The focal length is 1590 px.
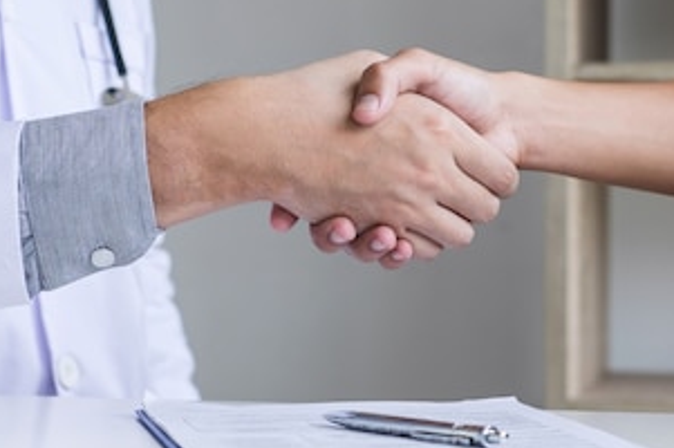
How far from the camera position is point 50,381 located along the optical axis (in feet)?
5.62

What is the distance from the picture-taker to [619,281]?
2425mm

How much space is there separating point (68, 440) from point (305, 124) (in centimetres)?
46

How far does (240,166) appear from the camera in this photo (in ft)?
4.49

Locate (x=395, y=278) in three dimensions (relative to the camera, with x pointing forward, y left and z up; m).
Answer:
(2.57, -0.09, -0.09)

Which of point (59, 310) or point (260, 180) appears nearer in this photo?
point (260, 180)

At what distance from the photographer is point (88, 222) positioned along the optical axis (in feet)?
4.27

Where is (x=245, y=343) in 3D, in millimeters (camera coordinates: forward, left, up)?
(2680, 154, -201)

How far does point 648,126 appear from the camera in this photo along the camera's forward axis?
1495mm

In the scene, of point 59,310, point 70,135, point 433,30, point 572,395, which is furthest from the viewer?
point 433,30

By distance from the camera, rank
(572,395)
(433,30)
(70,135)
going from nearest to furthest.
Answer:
1. (70,135)
2. (572,395)
3. (433,30)

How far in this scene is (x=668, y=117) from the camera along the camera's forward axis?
1.48 m

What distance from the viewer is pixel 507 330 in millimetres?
2520

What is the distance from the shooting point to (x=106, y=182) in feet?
4.28

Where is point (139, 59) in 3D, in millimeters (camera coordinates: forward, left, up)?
(2025, 248, 207)

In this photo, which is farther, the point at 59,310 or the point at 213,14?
the point at 213,14

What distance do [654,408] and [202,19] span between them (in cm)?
107

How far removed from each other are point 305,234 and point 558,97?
1.13 meters

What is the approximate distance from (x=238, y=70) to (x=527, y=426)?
170 cm

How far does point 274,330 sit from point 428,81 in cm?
122

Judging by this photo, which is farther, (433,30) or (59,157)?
(433,30)

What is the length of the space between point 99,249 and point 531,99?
0.48m

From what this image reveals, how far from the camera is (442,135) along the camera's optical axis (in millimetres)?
1492
